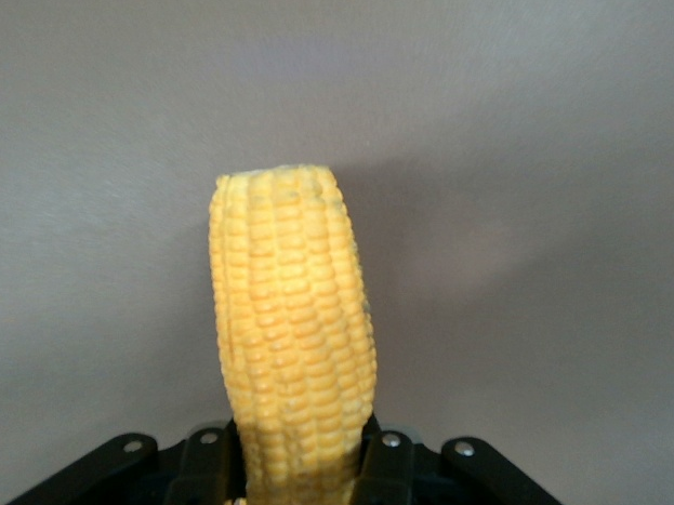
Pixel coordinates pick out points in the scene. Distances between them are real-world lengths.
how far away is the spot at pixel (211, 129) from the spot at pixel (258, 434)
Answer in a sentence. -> Measured in 3D, the distance from the spot at pixel (258, 434) to the spot at pixel (211, 129) is 10.5 centimeters.
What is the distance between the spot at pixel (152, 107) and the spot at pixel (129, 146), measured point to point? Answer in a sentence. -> The segment joining the spot at pixel (152, 107) and the spot at pixel (129, 146) has a length of 1.6 centimeters.
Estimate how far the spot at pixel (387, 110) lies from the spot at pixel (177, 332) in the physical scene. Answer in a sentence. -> The segment joining the spot at pixel (177, 332) and the spot at pixel (387, 110) has a length of 11.6 centimeters.
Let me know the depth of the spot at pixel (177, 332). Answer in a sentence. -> The camera is separated from the spot at pixel (177, 332) by 16.3 centimeters.
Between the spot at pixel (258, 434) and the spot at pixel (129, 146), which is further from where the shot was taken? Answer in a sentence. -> Between the spot at pixel (129, 146) and the spot at pixel (258, 434), the object deeper in the scene is the spot at pixel (129, 146).
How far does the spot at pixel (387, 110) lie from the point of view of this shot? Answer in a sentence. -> Seen from the camera, the spot at pixel (387, 110) lies at a depth of 15.3 centimeters.
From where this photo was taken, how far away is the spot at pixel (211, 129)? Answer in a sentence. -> The z-distance from the camera to the spot at pixel (211, 129) is 15.2 centimeters.
